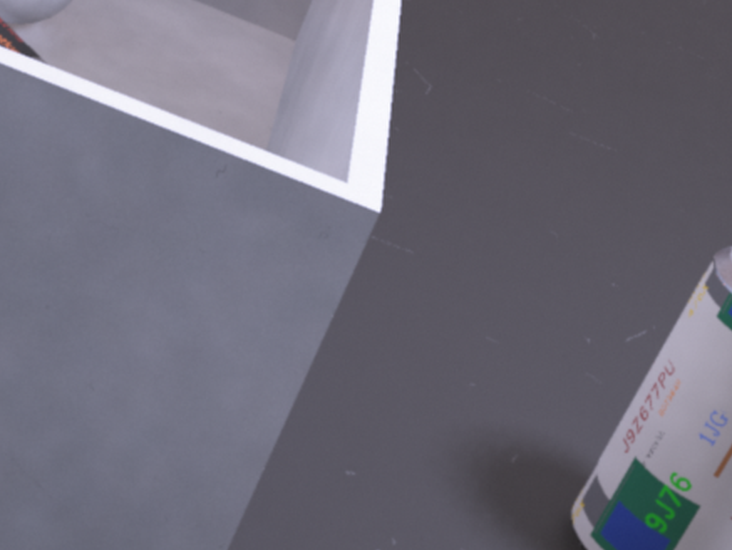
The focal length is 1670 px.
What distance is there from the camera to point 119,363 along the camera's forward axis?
0.385 metres

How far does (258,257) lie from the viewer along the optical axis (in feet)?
1.221

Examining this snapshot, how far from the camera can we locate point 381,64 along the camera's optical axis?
452 millimetres

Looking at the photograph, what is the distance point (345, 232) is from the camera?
14.51 inches

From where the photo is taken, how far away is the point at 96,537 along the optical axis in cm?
40.7

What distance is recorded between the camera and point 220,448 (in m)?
0.394

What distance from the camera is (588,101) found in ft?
3.615

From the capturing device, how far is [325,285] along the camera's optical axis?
1.228ft

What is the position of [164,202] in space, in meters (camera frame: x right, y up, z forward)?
(-0.044, 0.016, 0.367)

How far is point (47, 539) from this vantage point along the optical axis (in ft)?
1.338
